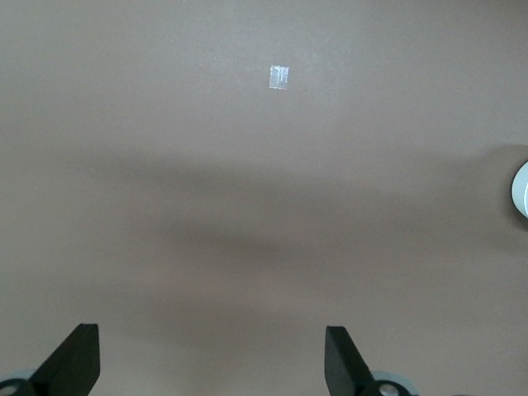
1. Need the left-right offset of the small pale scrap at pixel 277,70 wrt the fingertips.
right: 6.4 centimetres
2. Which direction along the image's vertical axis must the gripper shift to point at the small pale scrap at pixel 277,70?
up
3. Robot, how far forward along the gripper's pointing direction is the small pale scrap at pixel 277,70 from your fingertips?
roughly 37.4 centimetres
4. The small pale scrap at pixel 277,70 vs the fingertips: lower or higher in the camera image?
higher
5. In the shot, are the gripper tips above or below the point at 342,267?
below
